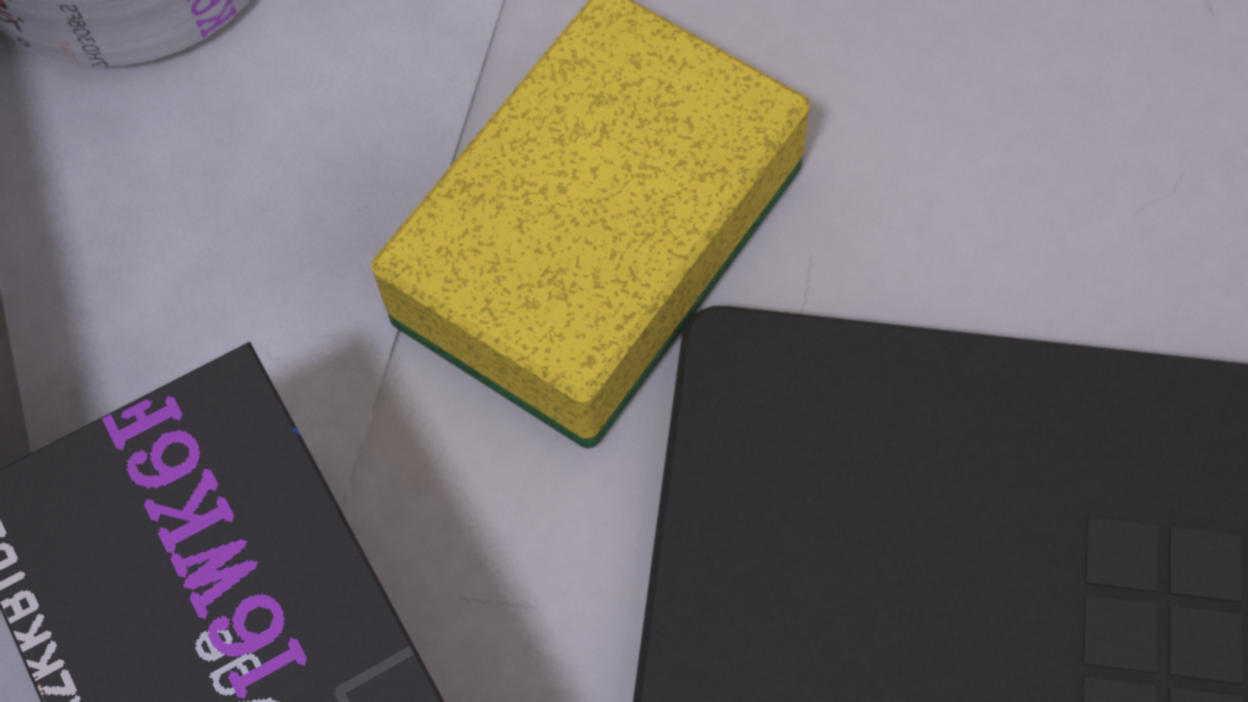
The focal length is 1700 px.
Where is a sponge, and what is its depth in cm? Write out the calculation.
Location: (593, 215)
Edge pixels: (468, 374), (712, 44)
Apparent size = √((712 - 468)² + (374 - 44)²) = 410 px
True size ≈ 10.3 cm
Distance from the camera = focal length · true size / apparent size = 1700 · 10.3 / 410 = 42.7 cm
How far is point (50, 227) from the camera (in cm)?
44.7
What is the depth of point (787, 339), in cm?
41.8
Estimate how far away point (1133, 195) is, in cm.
44.6
